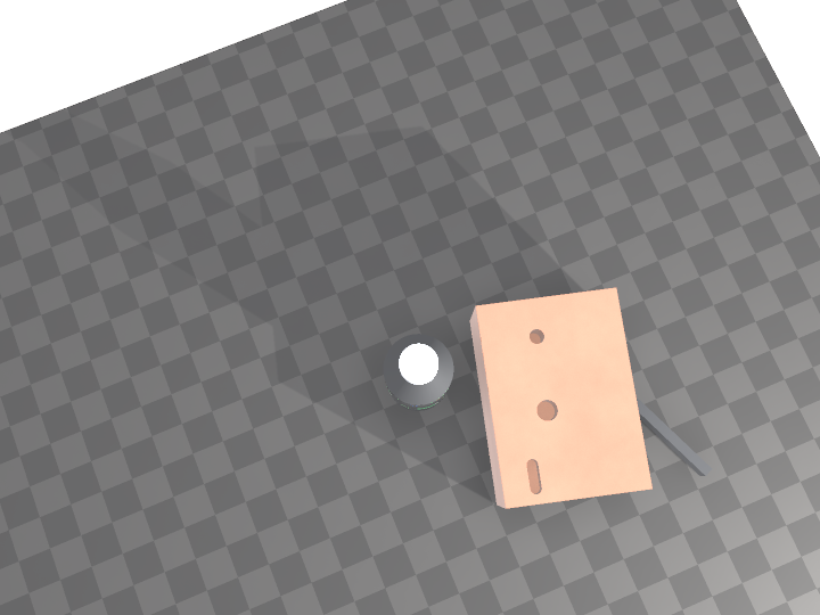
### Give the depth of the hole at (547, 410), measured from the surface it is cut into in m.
approximately 0.016 m

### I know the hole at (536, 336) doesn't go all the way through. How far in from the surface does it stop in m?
approximately 0.021 m

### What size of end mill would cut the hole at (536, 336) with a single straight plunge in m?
approximately 0.012 m

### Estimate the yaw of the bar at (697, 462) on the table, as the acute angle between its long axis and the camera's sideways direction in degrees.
approximately 45 deg

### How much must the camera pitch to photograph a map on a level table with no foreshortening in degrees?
approximately 11 deg

